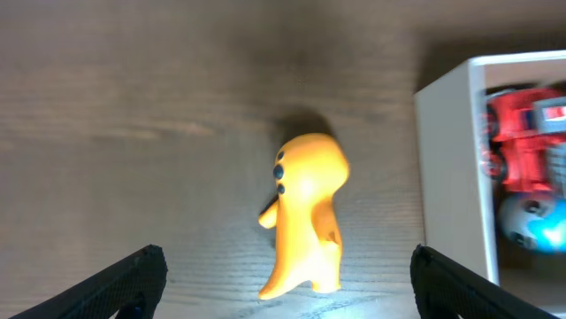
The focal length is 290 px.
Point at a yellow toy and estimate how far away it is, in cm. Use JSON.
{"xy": [311, 171], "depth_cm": 24.2}
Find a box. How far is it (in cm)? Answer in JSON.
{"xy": [462, 236], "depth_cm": 22.6}
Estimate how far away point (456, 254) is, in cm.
24.0
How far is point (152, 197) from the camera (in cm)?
30.6
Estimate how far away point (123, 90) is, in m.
0.31
